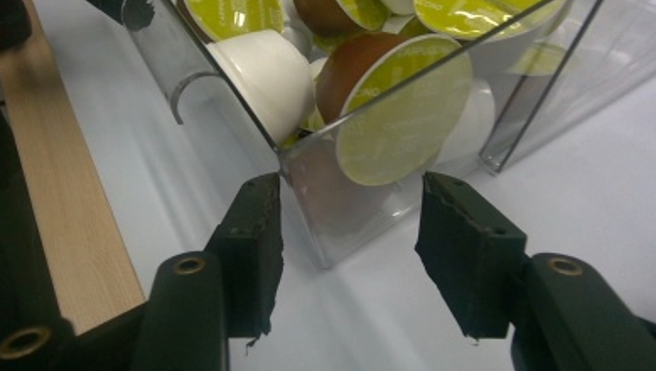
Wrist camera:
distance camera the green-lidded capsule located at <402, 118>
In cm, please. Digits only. 11
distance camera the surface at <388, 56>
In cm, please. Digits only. 11
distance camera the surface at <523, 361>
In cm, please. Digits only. 7
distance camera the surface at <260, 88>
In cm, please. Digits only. 12
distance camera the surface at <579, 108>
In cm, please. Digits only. 21
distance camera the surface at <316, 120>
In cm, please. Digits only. 14
